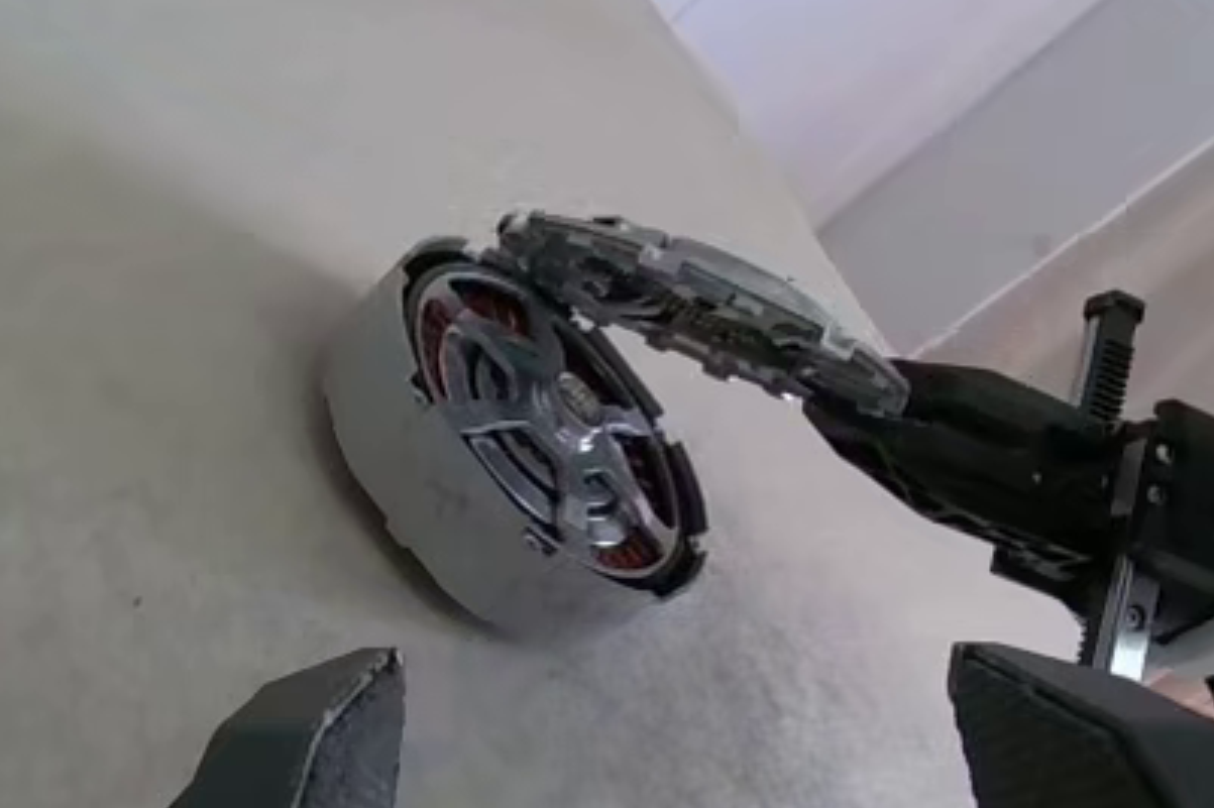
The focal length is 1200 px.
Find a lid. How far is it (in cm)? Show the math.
Position in the image: (697, 313)
Edges: (506, 216), (906, 398)
Apparent span = √((906 - 506)² + (398 - 216)²) = 439 px
True span ≈ 9.8 cm
Depth = focal length · true span / apparent span = 1200 · 9.8 / 439 = 26.8 cm
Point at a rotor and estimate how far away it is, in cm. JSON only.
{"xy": [561, 437], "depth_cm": 24.4}
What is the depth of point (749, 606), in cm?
35.2
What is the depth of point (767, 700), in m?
0.332
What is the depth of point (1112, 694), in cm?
8.5
